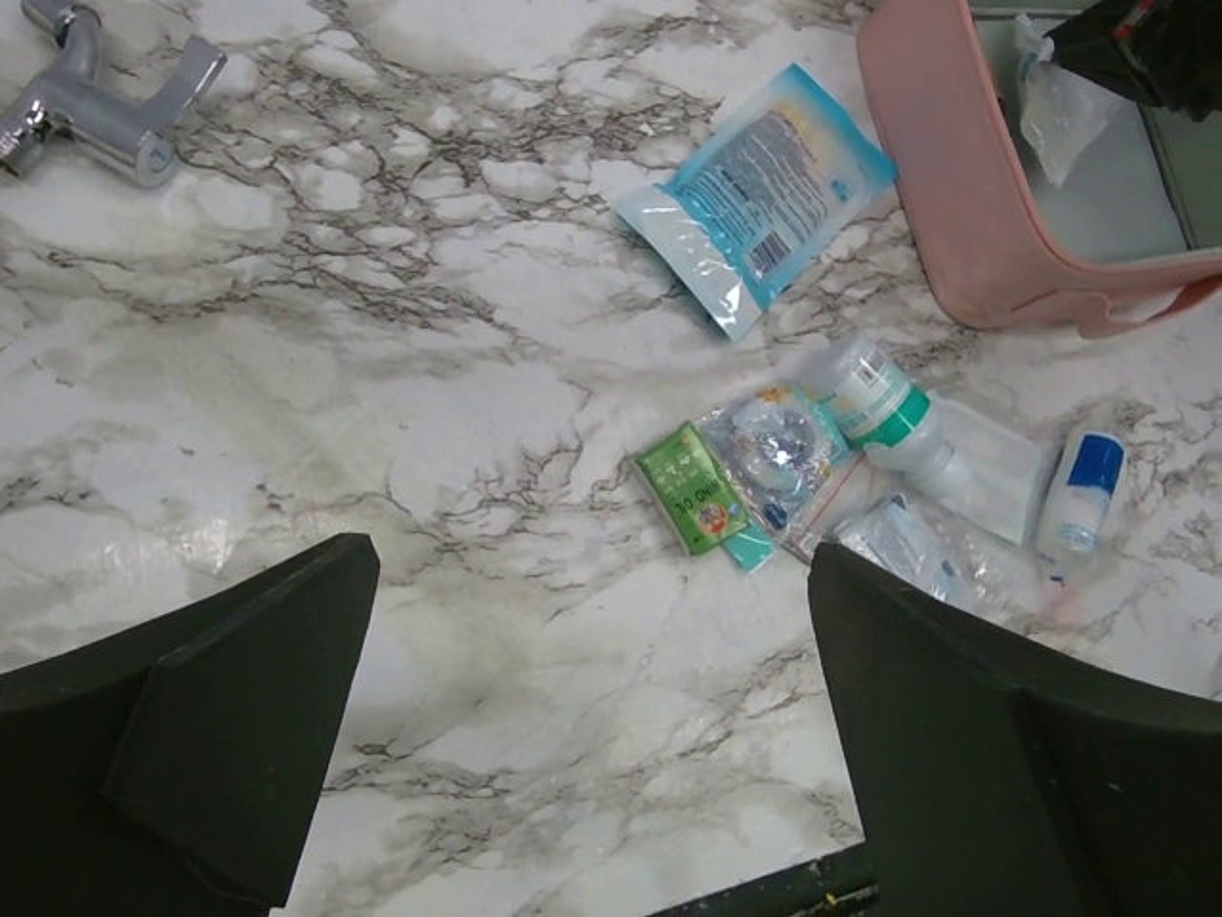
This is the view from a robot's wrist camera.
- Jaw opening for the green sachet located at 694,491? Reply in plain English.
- The true width of the green sachet located at 694,491 is 3.4 centimetres.
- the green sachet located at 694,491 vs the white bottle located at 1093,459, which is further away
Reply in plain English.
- Of the green sachet located at 694,491 and the white bottle located at 1093,459, the one farther from the camera is the white bottle.
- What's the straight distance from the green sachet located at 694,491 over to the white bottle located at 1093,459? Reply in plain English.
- The straight-line distance between the green sachet located at 694,491 and the white bottle located at 1093,459 is 26.4 centimetres.
